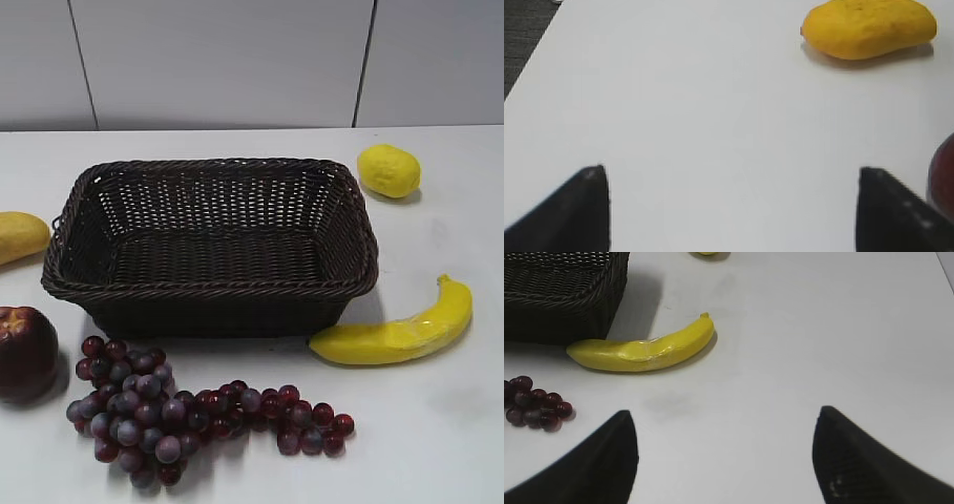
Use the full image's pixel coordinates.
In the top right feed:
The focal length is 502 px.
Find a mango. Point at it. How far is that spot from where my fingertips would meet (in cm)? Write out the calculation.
Where the fingertips would meet: at (732, 205), depth: about 12.0 cm
Mango: at (870, 27), depth: about 44.2 cm
Ahead = object depth - fingertip depth = 44.2 - 12.0 = 32.2 cm
Right of the fingertips: about 12.7 cm
Down from the fingertips: about -7.0 cm
Straight-line distance = sqrt(ahead^2 + right^2 + down^2) = sqrt(32.2^2 + 12.7^2 + (-7.0)^2) = 35.3 cm
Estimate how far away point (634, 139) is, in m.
0.435
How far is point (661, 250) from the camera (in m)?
0.367
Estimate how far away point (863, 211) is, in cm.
11.3
